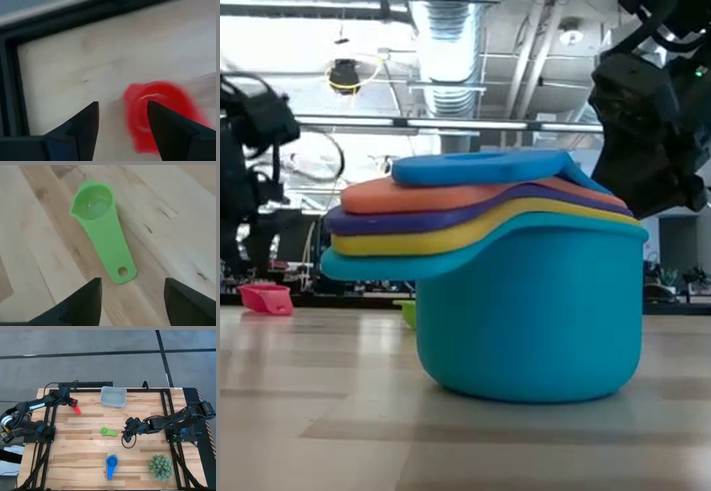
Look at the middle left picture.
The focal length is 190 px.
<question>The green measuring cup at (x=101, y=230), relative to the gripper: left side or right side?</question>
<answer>left</answer>
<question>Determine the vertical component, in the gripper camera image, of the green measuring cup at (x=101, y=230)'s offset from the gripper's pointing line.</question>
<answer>up 7 mm</answer>
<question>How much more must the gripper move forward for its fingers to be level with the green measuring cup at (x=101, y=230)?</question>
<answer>111 mm</answer>
